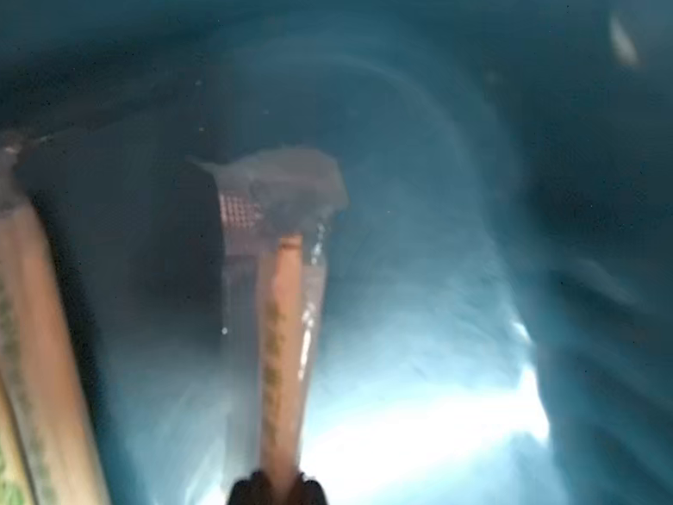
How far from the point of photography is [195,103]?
0.100 metres

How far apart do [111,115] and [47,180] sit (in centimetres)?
1.7

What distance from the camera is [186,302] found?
4.34 inches

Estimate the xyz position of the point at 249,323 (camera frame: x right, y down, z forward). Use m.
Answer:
(-0.017, 0.012, 0.113)

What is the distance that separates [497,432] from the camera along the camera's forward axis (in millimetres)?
128

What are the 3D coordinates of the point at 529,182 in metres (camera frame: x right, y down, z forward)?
(0.034, -0.013, 0.109)

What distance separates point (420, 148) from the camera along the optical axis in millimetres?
109

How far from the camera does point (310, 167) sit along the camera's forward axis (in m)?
0.106

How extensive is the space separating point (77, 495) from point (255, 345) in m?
0.042

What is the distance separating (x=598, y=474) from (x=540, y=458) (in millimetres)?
11

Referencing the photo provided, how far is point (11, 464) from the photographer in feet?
0.350

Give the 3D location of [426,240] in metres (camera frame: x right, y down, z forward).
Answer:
(0.016, -0.003, 0.114)

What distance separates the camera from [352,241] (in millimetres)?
112

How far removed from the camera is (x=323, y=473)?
0.408 feet

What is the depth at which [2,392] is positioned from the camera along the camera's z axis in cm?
10.5

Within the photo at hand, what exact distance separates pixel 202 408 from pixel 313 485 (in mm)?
33

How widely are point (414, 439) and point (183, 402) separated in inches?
1.85

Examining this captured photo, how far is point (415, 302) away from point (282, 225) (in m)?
0.030
